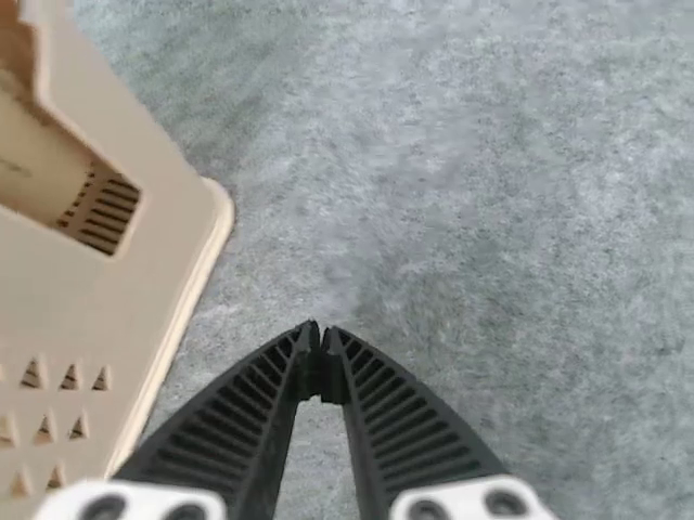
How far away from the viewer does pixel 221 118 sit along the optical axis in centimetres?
21.7

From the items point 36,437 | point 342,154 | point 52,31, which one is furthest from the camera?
point 342,154

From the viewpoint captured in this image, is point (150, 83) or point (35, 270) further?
point (150, 83)

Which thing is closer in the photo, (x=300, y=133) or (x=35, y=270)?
(x=35, y=270)

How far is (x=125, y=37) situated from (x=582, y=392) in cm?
25.3

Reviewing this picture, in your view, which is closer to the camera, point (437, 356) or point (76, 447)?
point (76, 447)

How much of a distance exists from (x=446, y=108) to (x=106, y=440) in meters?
0.181

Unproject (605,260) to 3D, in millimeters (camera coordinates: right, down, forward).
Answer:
(92, 0, 183)

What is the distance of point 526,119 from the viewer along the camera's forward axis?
0.203m

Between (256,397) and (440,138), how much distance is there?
0.140 metres

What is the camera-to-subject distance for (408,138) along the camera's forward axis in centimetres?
20.6

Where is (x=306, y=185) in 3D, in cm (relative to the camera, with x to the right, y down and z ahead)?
(-2.2, -3.1, 20.3)

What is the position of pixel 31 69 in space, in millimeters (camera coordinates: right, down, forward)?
(-69, -40, 103)

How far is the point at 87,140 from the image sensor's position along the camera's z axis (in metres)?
0.116

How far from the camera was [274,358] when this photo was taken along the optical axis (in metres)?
0.120

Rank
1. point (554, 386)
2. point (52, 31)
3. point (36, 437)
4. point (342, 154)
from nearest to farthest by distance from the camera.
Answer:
1. point (52, 31)
2. point (36, 437)
3. point (554, 386)
4. point (342, 154)

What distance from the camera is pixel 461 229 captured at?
0.629 ft

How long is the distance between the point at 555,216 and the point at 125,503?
170 millimetres

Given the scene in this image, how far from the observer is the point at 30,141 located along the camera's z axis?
0.351 feet

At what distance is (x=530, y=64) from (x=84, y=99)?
0.175m

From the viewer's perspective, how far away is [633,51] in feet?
0.680

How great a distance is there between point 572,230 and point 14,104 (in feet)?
0.580

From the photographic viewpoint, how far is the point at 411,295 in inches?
7.31
